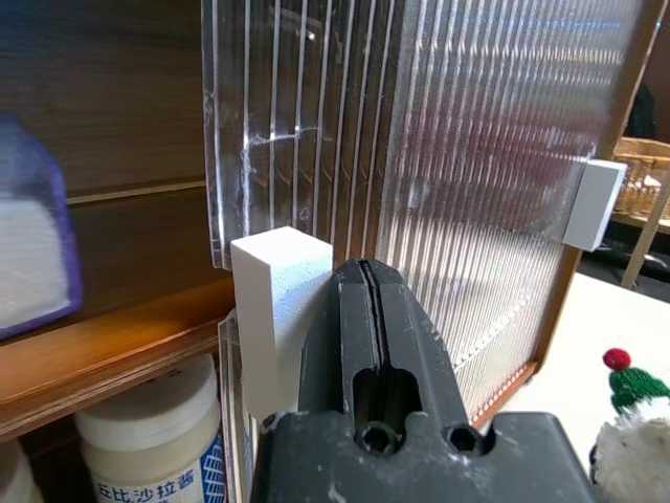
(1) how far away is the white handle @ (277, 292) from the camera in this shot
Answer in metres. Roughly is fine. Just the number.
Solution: 0.09
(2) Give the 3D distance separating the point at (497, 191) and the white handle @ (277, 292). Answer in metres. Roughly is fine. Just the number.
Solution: 0.13
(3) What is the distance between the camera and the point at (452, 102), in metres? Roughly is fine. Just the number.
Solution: 0.14
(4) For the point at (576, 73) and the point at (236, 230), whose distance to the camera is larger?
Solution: point at (576, 73)
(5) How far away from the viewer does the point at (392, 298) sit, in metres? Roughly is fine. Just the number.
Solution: 0.09
